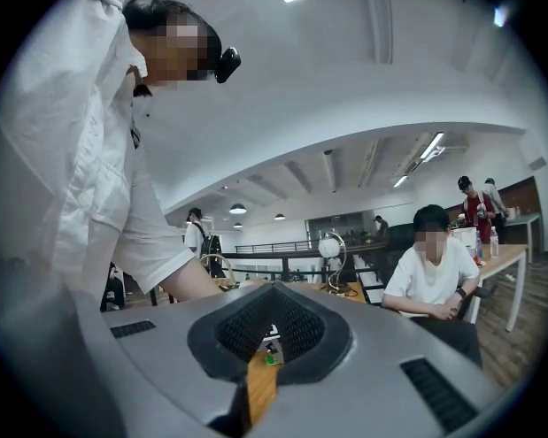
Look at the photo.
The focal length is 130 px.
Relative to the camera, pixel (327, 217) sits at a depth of 6.23 meters.
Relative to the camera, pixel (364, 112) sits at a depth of 1.14 meters.
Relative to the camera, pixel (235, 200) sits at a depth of 6.54 meters.
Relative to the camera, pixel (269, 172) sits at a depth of 4.73 meters.
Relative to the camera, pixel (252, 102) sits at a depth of 1.96 meters.
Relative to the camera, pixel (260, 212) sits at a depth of 7.78 meters.
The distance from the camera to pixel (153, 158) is 2.74 meters.
